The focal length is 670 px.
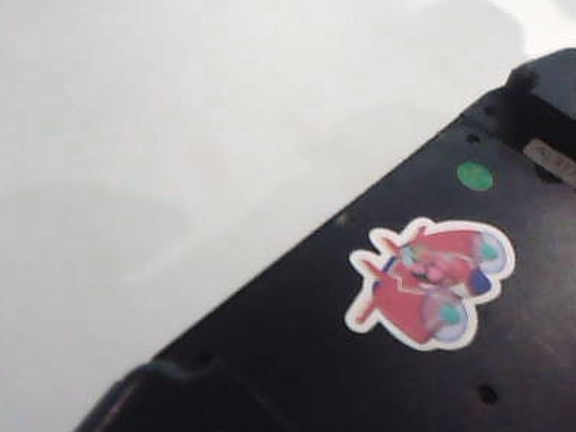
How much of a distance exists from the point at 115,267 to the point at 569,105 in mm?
137

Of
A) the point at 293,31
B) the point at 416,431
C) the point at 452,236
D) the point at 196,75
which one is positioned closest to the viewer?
the point at 416,431

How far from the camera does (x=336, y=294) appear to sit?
0.496 ft

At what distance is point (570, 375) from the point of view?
0.150 metres

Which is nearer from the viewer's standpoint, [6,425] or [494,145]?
[6,425]

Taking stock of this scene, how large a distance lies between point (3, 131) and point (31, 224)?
3.2 centimetres

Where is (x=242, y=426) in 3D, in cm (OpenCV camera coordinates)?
(-0.8, 3.8, 12.1)

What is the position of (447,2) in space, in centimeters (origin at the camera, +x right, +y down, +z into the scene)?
(6.6, -8.9, 27.7)

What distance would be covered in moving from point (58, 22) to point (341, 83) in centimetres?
9.5

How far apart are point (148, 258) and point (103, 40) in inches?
3.27

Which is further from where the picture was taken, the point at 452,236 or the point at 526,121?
the point at 526,121

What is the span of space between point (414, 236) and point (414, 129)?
0.242ft

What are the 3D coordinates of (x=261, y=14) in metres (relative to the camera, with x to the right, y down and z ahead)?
(-0.010, -0.074, 0.246)

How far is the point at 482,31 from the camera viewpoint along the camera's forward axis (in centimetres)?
27.1

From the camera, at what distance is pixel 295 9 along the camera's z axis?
252 mm

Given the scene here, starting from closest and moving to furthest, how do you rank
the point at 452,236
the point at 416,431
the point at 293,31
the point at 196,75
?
the point at 416,431
the point at 452,236
the point at 196,75
the point at 293,31

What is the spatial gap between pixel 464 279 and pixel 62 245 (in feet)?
0.336

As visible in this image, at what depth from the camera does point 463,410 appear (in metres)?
0.140

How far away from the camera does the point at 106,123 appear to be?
20.1 cm

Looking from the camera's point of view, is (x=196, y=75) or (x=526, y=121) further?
(x=196, y=75)

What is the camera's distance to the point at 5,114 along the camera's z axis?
19.5cm

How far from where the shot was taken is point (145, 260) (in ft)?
0.585

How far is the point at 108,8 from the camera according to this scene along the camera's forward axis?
229mm
